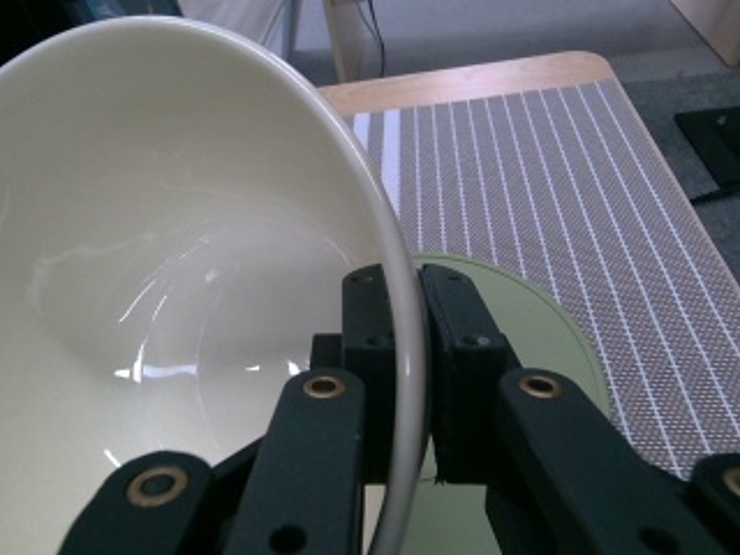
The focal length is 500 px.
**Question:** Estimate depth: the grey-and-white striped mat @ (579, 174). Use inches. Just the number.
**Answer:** 11.7

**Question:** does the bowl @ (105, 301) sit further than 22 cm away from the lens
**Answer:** No

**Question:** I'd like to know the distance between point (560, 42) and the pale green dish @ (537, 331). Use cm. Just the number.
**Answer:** 182.3

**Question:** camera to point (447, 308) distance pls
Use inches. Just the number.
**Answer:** 3.4

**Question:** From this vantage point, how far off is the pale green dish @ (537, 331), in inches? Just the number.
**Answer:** 8.8

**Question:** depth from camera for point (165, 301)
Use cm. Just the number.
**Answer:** 17.2

